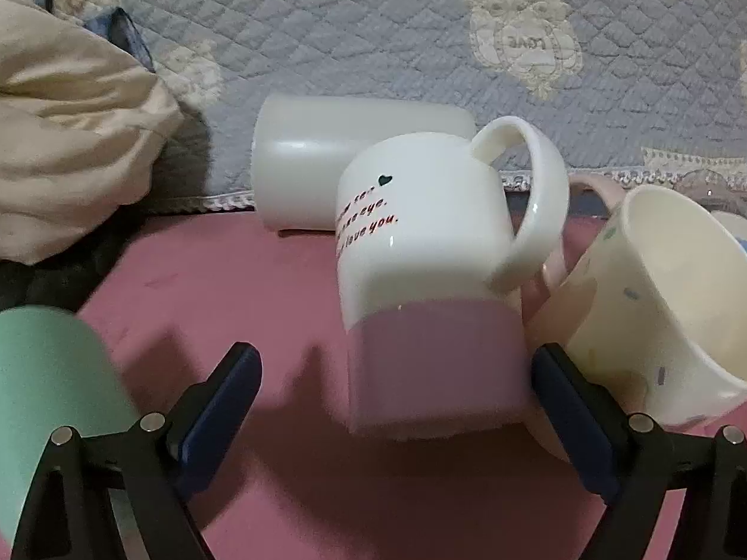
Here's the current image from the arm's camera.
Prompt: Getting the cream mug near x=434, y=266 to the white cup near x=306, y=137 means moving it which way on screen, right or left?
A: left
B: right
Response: A: left

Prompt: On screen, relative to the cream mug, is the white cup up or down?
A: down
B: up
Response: B: up

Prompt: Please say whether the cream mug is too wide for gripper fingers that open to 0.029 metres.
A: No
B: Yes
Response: B: Yes

